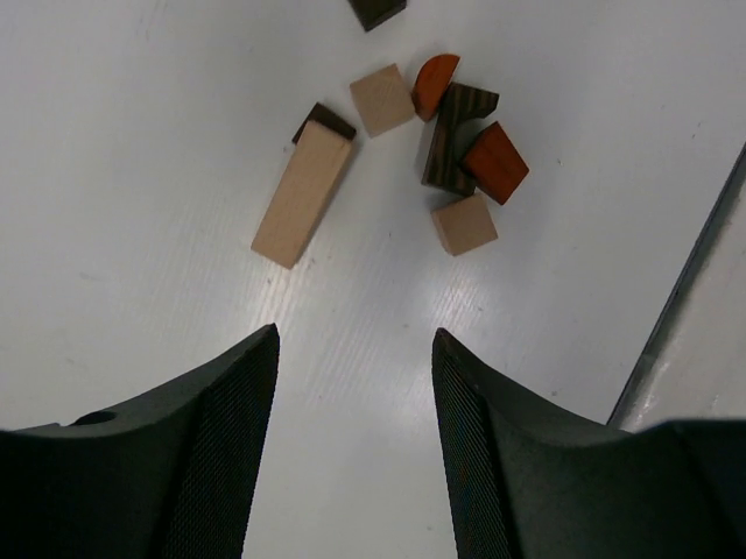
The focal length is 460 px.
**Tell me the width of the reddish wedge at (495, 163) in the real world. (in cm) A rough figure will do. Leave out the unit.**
3

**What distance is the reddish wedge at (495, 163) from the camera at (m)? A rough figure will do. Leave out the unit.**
0.27

